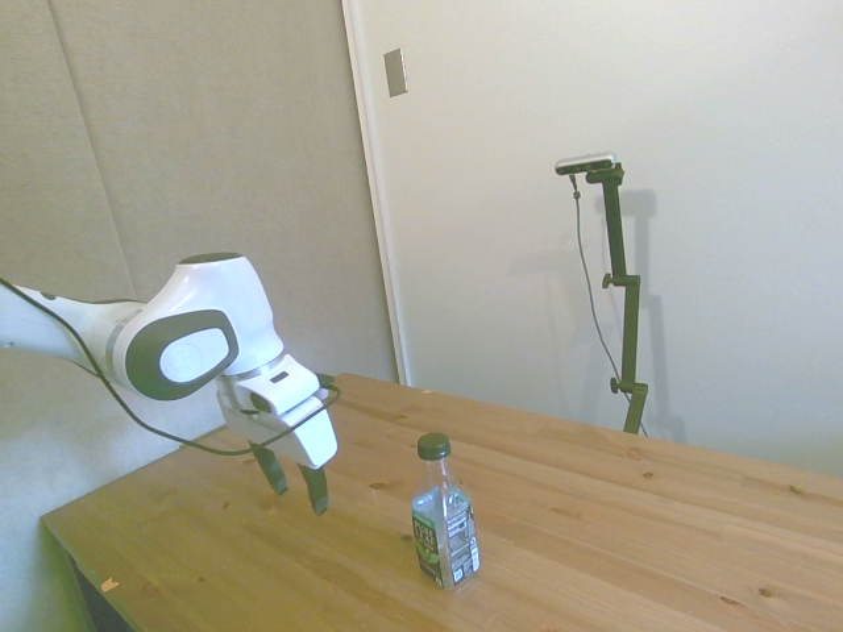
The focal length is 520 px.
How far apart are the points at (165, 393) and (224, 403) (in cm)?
18.9
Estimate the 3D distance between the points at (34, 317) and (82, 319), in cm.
4.4
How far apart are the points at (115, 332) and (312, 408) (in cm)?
21.4
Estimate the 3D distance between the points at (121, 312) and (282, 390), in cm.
18.6
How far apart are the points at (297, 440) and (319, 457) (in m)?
0.032
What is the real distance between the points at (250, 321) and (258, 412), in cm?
11.6
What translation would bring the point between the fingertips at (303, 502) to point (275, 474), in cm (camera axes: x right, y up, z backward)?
-4.0, 3.4, -1.1
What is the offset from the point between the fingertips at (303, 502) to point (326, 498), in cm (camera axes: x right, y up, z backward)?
3.7, 1.9, 3.8
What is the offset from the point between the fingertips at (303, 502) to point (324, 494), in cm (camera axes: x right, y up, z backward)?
3.6, 2.5, 4.2
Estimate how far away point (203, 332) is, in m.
0.514
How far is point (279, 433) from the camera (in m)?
0.611
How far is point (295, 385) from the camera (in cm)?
57.8
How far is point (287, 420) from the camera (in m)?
0.567
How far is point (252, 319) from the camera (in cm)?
56.9
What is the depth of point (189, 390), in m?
0.516
